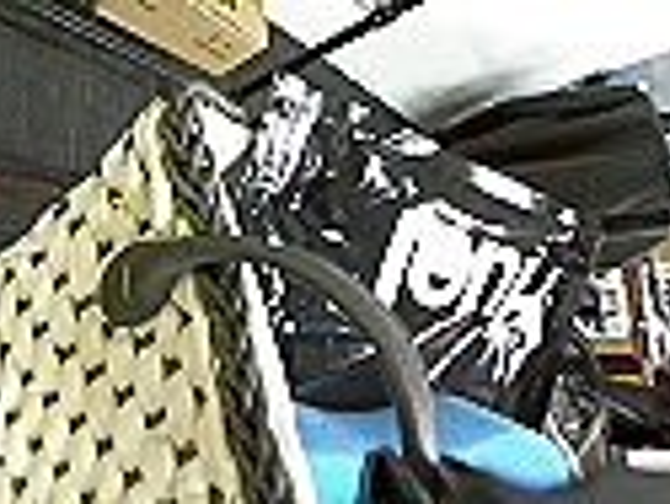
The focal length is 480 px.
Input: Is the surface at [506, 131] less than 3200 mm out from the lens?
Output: Yes.
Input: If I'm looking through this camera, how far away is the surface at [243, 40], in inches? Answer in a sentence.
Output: The surface at [243, 40] is at a depth of 35.4 in.
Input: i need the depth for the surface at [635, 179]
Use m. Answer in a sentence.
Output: The estimated depth of the surface at [635, 179] from the camera is 1.297 m.
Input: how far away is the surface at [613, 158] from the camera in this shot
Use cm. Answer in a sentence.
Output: From the lens, the surface at [613, 158] is about 133.6 cm away.
